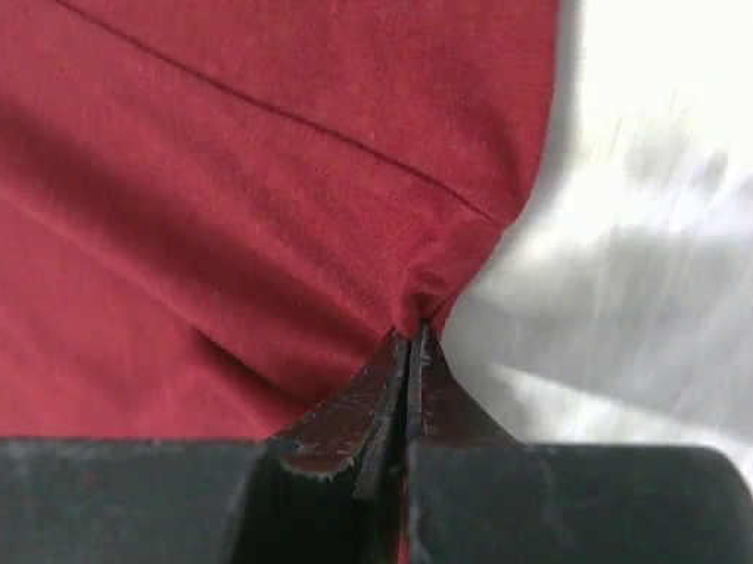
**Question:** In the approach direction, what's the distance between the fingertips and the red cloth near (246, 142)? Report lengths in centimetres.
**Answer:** Around 3.4 centimetres

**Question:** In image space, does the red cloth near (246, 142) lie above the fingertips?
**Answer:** Yes

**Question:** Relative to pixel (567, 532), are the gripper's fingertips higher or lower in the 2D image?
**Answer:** Higher

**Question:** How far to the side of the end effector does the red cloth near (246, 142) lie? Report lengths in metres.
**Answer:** 0.041 metres to the left

